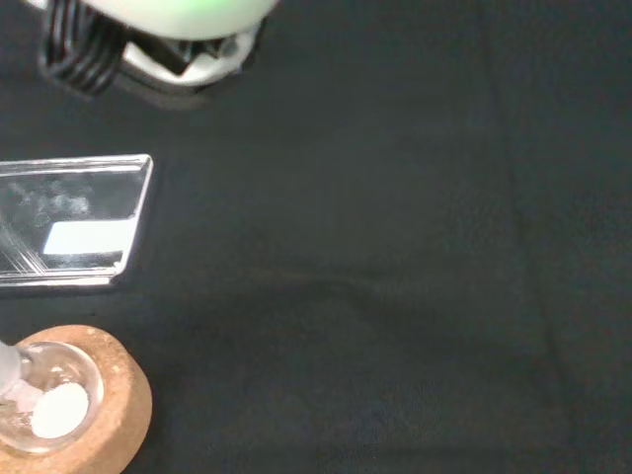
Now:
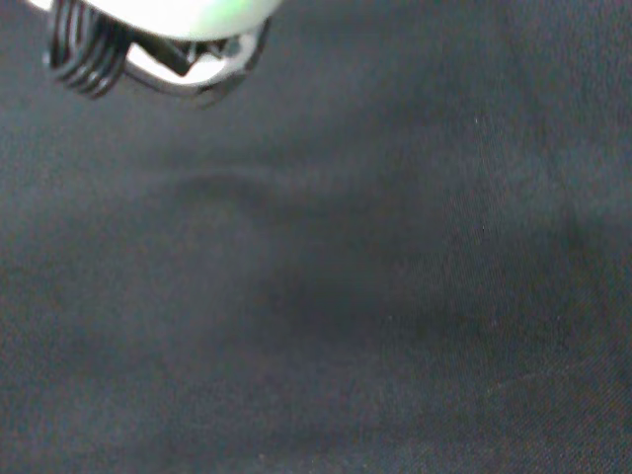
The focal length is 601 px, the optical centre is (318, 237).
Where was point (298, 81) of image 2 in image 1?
[389, 220]
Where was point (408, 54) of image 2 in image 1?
[461, 215]
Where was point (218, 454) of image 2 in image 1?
[348, 451]
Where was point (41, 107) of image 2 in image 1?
[205, 207]
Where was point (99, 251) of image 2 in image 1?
[258, 316]
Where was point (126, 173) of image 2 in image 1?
[273, 265]
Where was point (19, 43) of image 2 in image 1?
[182, 155]
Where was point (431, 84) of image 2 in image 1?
[475, 238]
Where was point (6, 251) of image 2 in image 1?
[191, 307]
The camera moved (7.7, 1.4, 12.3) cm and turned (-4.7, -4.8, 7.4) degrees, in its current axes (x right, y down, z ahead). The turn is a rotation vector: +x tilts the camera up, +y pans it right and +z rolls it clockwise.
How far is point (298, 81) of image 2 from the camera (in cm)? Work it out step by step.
Match in image 1: (389, 220)
Lens distortion: small
Corrected for the turn = (389, 220) rotated by (4.7, 4.8, -7.4) degrees = (435, 157)
Disparity in x = 435 - 298 = 137 px
Pixels from centre = 435 - 318 = 117 px
Depth = (focal length × move right - pixels from centre × move ahead) / disparity = (601 × 7.7 - 117 × 12.3) / 137 = (4627.7 - 1439.1) / 137 = 3188.6 / 137 = 23.3 cm
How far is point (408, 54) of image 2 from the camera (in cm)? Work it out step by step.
Match in image 1: (461, 215)
Lens distortion: small
Corrected for the turn = (461, 215) rotated by (4.7, 4.8, -7.4) degrees = (509, 142)
Disparity in x = 509 - 408 = 101 px
Pixels from centre = 509 - 318 = 191 px
Depth = (focal length × move right - pixels from centre × move ahead) / disparity = (601 × 7.7 - 191 × 12.3) / 101 = (4627.7 - 2349.3) / 101 = 2278.4 / 101 = 22.6 cm
